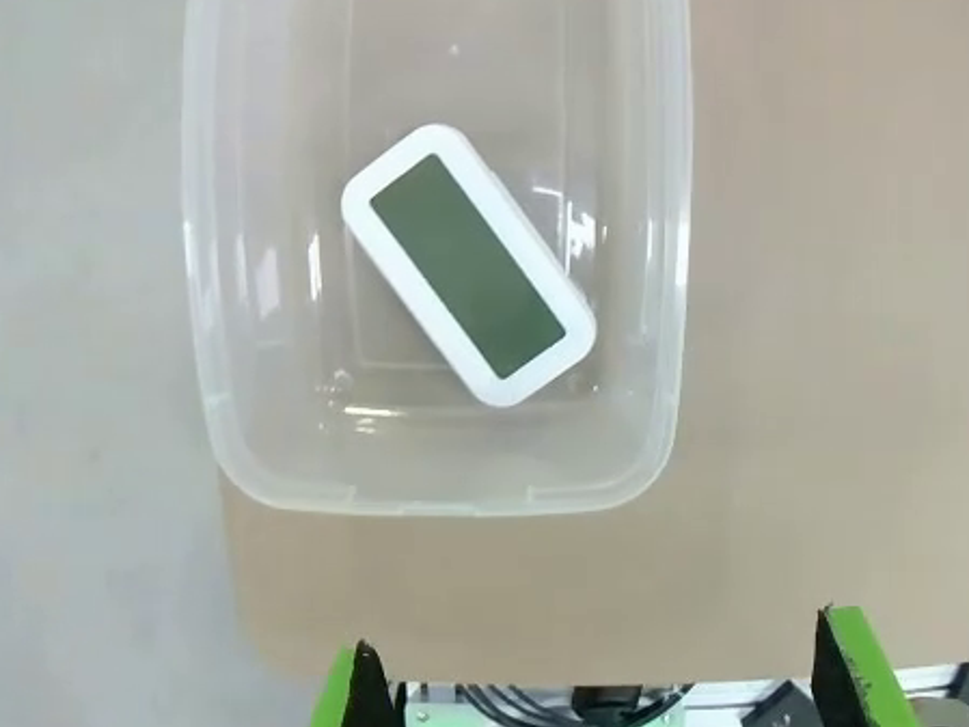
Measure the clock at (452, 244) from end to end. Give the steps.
True size ≈ 13.7 cm
Edge pixels: (385, 153), (554, 380)
Size in the image = √((554 − 385)² + (380 − 153)²) = 283 px
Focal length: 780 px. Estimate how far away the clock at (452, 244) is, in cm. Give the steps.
Distance = focal length × true size / size in the image = 780 × 13.7 / 283 = 37.8 cm
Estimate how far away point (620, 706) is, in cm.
61.1
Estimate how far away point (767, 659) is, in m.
0.479
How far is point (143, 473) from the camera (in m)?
1.349
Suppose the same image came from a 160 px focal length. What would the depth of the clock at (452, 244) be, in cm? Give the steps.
Distance = focal length × true size / size in the image = 160 × 13.7 / 283 = 7.7 cm
